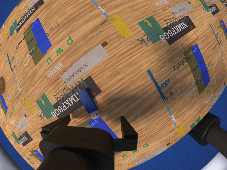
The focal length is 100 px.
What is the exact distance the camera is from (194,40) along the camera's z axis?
12.8 centimetres

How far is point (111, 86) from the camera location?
0.460 feet

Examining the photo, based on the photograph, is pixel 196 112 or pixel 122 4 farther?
pixel 196 112

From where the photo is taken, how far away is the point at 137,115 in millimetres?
147

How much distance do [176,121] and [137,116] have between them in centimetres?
8.4

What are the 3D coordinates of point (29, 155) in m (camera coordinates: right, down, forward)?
(-0.274, 0.227, 0.170)

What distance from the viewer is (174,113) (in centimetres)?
14.7

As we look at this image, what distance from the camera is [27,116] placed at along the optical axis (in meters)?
0.149

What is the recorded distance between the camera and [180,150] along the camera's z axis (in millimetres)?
1188

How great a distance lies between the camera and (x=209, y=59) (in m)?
0.133

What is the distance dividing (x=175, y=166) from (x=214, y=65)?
237.7cm

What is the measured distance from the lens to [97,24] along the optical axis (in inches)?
5.01

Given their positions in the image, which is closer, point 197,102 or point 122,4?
point 122,4

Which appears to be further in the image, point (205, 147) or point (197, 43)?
point (205, 147)

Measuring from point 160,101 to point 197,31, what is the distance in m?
0.168

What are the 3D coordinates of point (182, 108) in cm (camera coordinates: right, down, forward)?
(12.9, 4.4, 14.6)

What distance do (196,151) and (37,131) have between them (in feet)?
8.711
